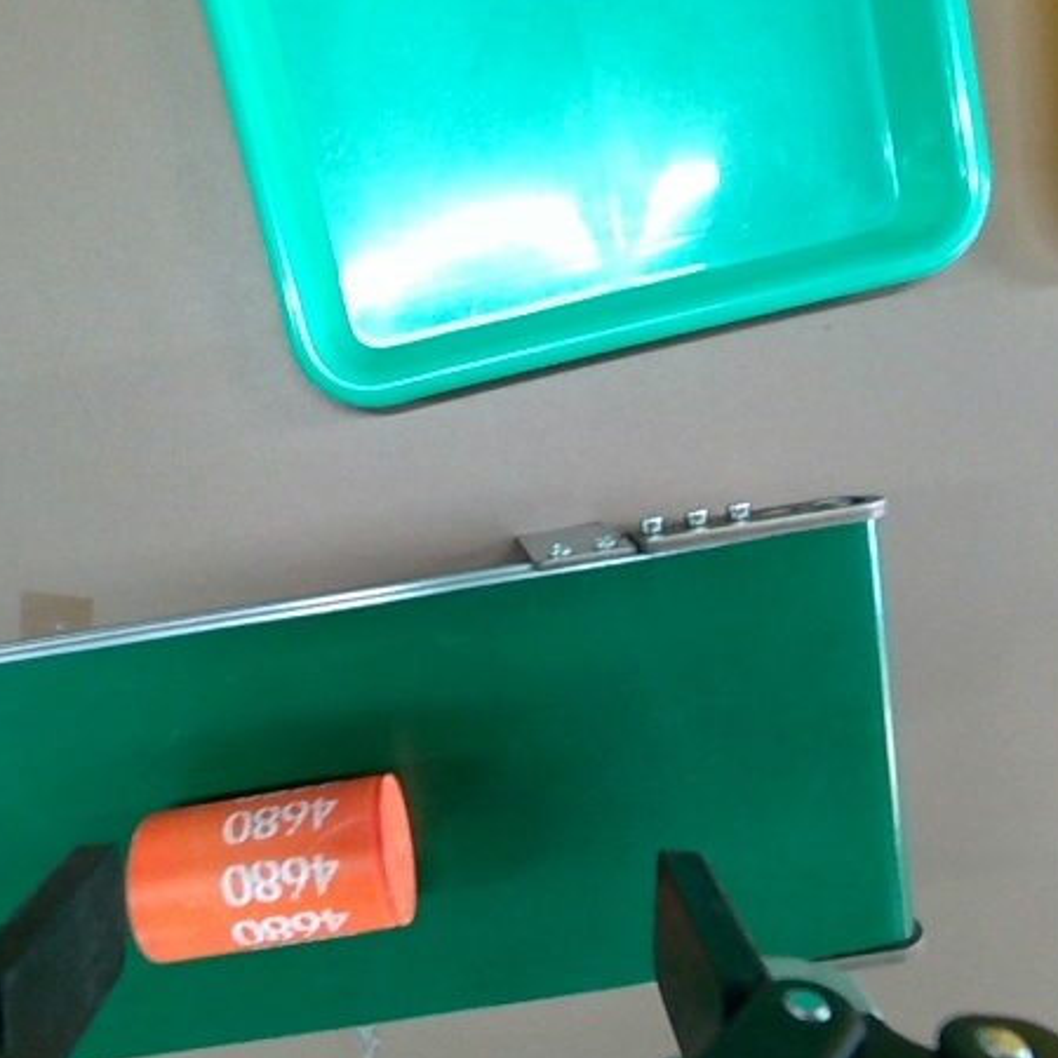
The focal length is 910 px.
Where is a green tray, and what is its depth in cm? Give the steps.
Location: (527, 175)
Endpoints: (255, 191), (988, 191)
Apparent size = 988 - 255 = 733 px
Real size ~ 25.7 cm
Depth = focal length * real size / apparent size = 910 * 25.7 / 733 = 31.9 cm
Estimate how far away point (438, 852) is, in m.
0.30
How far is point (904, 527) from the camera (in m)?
0.36
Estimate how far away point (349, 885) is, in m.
0.26
